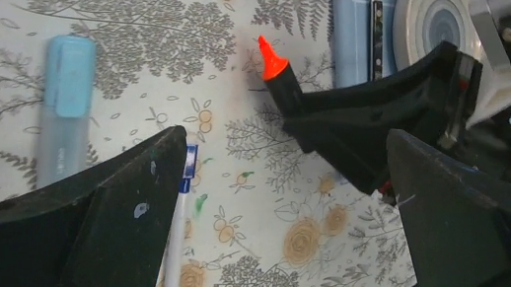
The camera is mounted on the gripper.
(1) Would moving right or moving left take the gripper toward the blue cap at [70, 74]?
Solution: left
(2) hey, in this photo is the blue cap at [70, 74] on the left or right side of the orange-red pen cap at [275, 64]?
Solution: left
